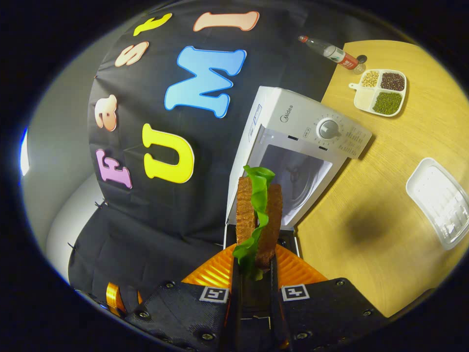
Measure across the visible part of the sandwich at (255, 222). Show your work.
Real size ~ 3.4 cm
Opposite edges: (236, 222), (280, 224)
Size in pixels = sqrt((280 - 236)**2 + (224 - 222)**2) = 44 px
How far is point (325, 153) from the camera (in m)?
0.313
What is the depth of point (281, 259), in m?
0.100
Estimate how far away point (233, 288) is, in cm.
6.7
